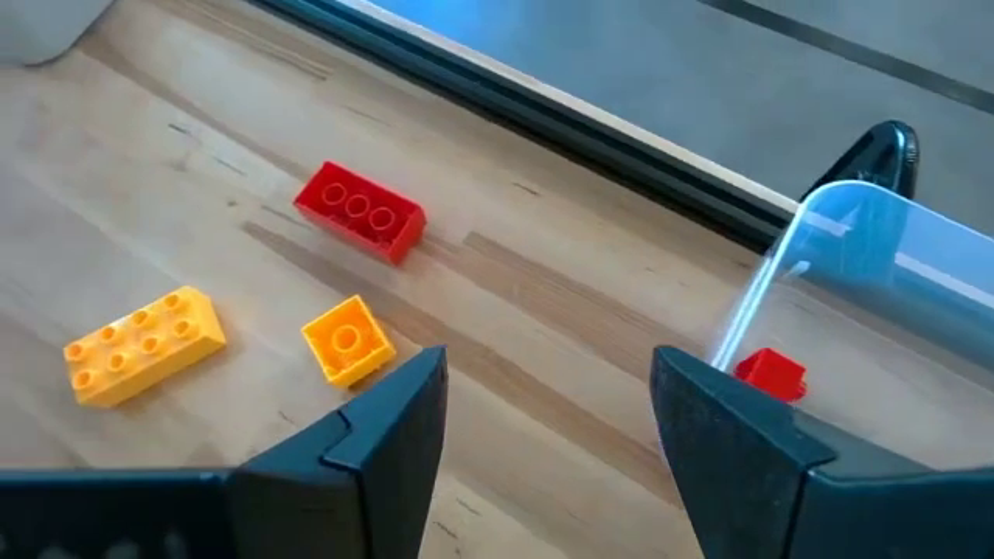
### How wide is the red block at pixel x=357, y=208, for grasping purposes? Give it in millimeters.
approximately 34 millimeters

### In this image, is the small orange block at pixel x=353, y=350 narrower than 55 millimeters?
yes

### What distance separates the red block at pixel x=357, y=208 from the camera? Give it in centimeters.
approximately 28 centimeters

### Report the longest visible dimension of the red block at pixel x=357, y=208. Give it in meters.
approximately 0.07 meters

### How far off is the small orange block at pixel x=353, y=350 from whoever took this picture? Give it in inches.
approximately 9 inches

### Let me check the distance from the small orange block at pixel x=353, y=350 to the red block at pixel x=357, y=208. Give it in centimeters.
approximately 8 centimeters

